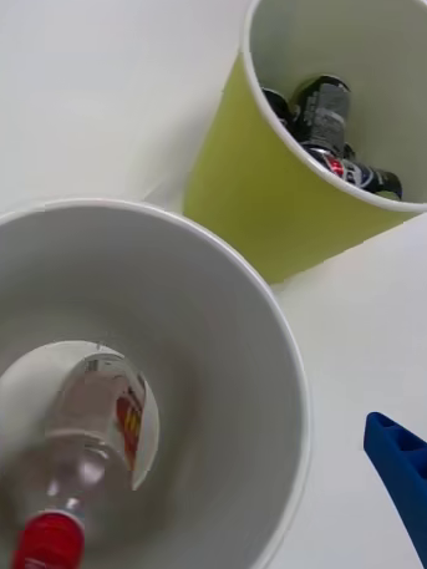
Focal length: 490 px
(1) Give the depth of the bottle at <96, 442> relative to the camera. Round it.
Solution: The depth of the bottle at <96, 442> is 27cm.
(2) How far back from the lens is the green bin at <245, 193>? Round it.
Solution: The camera's distance to the green bin at <245, 193> comes out to 37cm.
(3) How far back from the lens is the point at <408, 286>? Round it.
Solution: Seen from the camera, the point at <408, 286> lies at a depth of 59cm.
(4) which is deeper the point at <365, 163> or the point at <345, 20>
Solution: When the point at <365, 163> and the point at <345, 20> are compared by camera distance, the farther is the point at <365, 163>.
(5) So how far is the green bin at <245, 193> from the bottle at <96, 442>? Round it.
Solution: The 3D distance between the green bin at <245, 193> and the bottle at <96, 442> comes to 21cm.
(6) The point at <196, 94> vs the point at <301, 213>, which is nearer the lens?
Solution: Comparing the point at <196, 94> and the point at <301, 213>, the smaller distance from the camera belongs to the point at <301, 213>.
